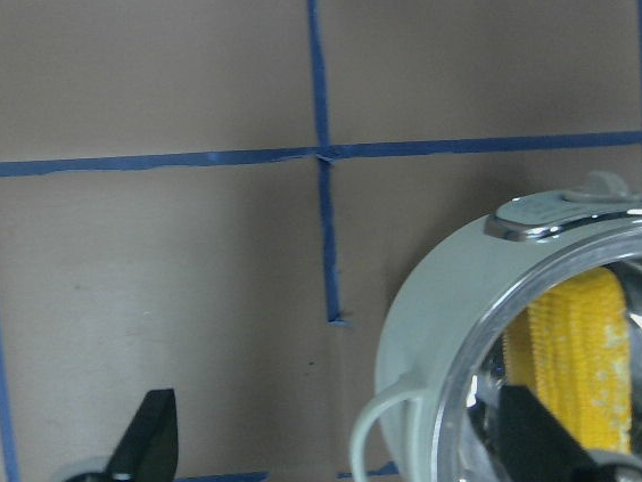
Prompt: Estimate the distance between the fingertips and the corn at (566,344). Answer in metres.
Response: 0.234 meters

